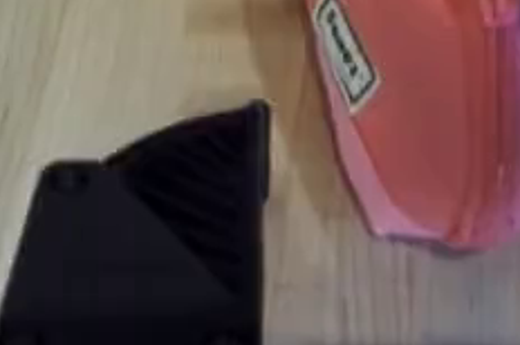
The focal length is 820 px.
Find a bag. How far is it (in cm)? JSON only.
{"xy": [424, 5], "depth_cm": 20.7}
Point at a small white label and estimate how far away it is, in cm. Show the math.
Pixel: (344, 48)
Edges: (318, 1), (366, 100)
Apparent span = sqrt((366 - 318)^2 + (100 - 1)^2) = 110 px
True span: about 3.6 cm
Depth = focal length * true span / apparent span = 820 * 3.6 / 110 = 26.8 cm
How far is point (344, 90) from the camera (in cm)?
26.0
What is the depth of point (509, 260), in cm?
26.8
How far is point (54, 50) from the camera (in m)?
0.30
